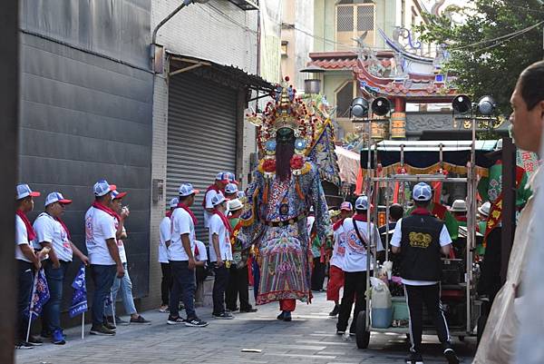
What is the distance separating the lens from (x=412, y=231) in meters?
10.5

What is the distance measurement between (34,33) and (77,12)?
4.13ft

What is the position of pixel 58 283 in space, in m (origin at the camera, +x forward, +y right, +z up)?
(11.59, -2.59, -1.23)

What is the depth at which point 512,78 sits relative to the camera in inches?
824

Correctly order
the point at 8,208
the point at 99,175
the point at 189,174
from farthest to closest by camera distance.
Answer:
the point at 189,174 > the point at 99,175 > the point at 8,208

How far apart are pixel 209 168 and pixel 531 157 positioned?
792cm

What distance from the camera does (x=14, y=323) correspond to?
2.27 m

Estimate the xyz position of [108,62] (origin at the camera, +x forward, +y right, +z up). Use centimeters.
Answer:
(1399, -239, 175)

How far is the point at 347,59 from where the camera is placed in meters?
42.8

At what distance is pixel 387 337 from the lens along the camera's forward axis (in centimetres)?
1307

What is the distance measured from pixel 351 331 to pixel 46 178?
14.6ft

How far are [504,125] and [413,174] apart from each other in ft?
54.5

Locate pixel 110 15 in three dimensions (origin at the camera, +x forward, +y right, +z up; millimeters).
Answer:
(14039, -2373, 2433)

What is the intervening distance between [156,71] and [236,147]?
16.2ft

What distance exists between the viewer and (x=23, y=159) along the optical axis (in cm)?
1174

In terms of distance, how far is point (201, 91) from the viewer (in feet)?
59.7

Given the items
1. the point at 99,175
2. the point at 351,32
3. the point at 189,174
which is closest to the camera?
the point at 99,175

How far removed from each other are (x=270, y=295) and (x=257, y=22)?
8.69 meters

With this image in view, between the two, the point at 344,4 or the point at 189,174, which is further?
the point at 344,4

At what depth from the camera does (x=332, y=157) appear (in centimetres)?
1546

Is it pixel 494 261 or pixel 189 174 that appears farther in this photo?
pixel 189 174

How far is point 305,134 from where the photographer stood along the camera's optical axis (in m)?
15.3
